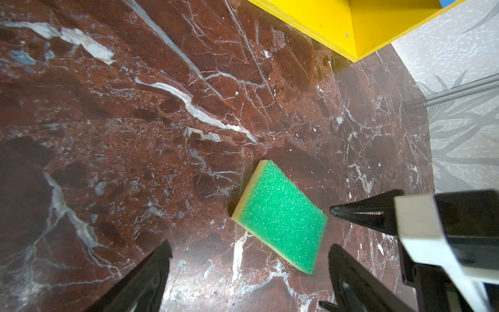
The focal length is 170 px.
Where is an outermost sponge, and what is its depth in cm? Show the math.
Location: (276, 212)
Edge pixels: (265, 243), (303, 194)
Size in pixels = sqrt((303 - 265)^2 + (243 - 194)^2) = 62 px
Real size ≈ 6.9 cm
Depth = focal length * real size / size in pixels = 170 * 6.9 / 62 = 18.9 cm
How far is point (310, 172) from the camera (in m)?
0.251
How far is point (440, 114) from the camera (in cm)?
69.0
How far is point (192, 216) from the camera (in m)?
0.156
